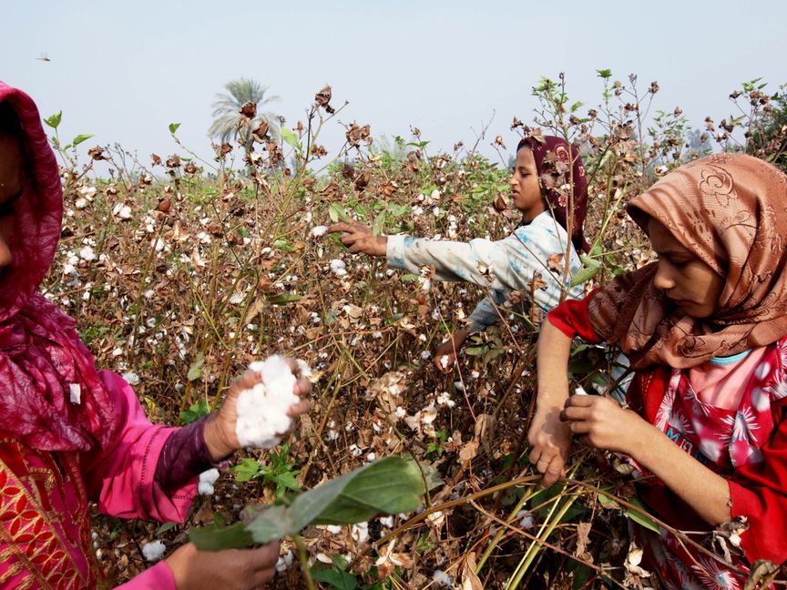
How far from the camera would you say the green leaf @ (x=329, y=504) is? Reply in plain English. The distance from the camera to the green leaf @ (x=329, y=504) is 924 millimetres.
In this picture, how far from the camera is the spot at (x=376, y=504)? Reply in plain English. In this image, the depth of the spot at (x=376, y=504) is roughly 921 millimetres.
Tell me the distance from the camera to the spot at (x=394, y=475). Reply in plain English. From the viewpoint of this photo, the spot at (x=394, y=475) is 944 millimetres away.
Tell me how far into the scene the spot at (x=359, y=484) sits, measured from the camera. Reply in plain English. From the viewpoint of this photo, the spot at (x=359, y=484) is 929 millimetres away.
